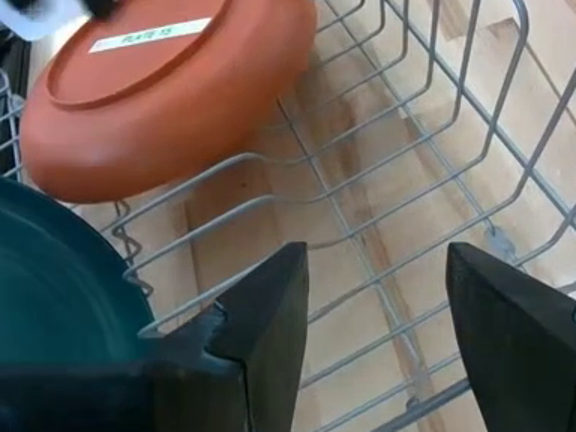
1. Does the TCP fall short of the orange plate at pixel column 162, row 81 after 8.8 centimetres along its heading? Reply YES or NO.
YES
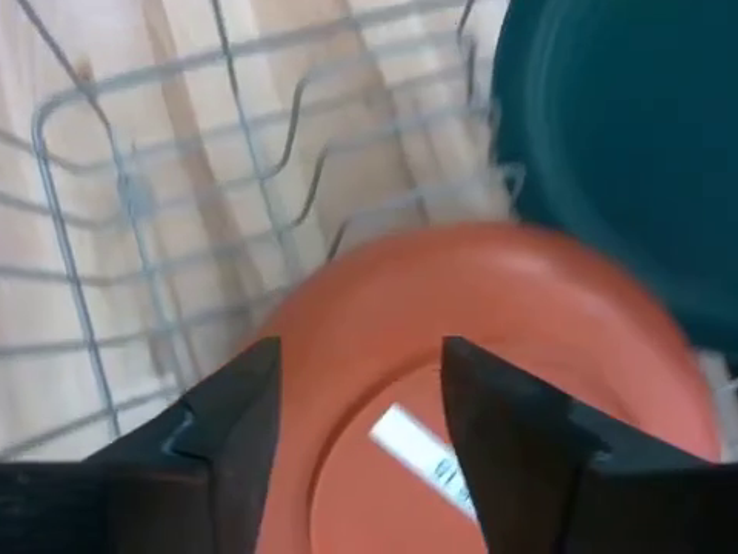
2. Does the TCP fall short of the dark green top plate at pixel column 660, row 93 after 6 centimetres along its heading? Reply YES or NO.
YES
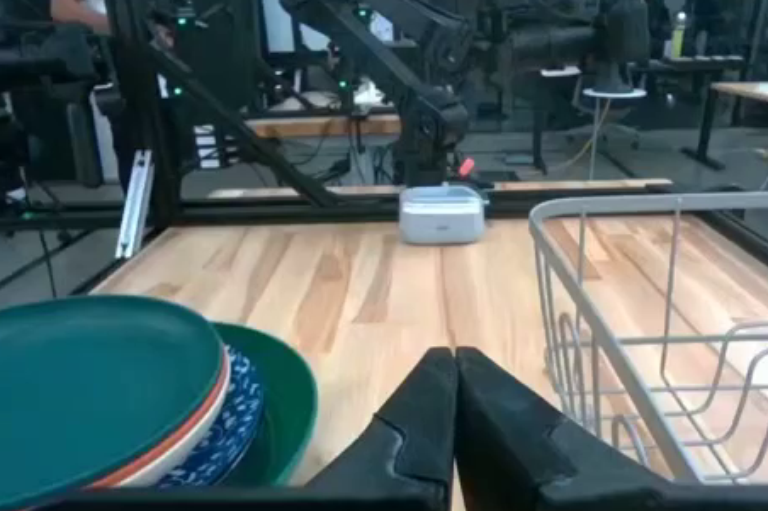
3. Does the TCP fall short of the dark green top plate at pixel column 33, row 394 after 8 centimetres along its heading? Reply YES or NO.
YES
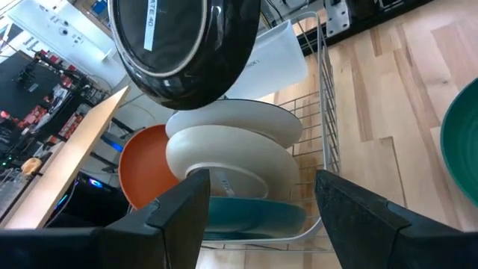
4. Does the TCP fall short of the silver rack at pixel column 312, row 107 after 80 centimetres along its heading? Reply YES or NO.
NO
